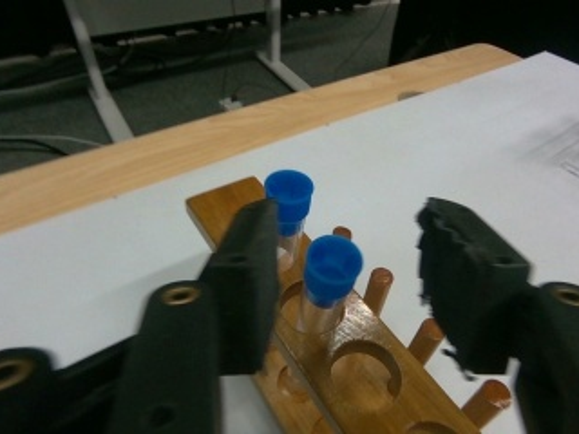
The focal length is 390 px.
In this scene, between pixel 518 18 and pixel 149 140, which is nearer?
pixel 149 140

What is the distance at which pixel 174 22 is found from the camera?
154.2 centimetres

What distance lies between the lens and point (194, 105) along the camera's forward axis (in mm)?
1565

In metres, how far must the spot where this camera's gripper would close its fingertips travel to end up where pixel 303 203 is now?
0.018

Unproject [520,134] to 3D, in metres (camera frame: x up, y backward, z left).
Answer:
(0.084, -0.385, -0.236)

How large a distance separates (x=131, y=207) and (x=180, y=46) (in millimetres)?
1898

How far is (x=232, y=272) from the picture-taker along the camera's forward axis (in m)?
0.075

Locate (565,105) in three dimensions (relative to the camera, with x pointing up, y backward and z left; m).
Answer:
(0.130, -0.435, -0.321)

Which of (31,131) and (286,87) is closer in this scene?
(31,131)

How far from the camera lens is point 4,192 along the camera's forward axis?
1.081 feet

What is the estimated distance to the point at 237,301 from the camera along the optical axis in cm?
7.6

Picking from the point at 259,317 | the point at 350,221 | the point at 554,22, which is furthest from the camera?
the point at 554,22

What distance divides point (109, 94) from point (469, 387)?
1.634 metres

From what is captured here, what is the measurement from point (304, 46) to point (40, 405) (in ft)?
7.141

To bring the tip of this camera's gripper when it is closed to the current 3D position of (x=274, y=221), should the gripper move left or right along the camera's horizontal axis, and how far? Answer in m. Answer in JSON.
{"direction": "left", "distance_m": 0.021}

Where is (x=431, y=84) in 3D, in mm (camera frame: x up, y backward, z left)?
(173, -498, -184)

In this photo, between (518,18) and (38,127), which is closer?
(518,18)

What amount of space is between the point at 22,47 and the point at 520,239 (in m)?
2.077

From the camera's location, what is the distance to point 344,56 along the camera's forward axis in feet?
6.396

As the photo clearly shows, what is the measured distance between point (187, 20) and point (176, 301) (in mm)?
1722

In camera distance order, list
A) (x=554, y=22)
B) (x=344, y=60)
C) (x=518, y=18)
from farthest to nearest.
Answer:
(x=344, y=60) > (x=518, y=18) > (x=554, y=22)

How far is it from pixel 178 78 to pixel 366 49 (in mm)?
967

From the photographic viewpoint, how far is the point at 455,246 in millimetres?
81

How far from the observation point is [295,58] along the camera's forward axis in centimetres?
190.7

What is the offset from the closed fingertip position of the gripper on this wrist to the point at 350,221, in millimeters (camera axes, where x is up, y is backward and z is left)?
(4, -179, -28)

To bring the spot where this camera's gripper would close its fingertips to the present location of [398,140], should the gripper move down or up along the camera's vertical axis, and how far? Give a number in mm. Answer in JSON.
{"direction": "up", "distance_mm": 81}

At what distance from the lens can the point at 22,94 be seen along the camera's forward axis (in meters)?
1.586
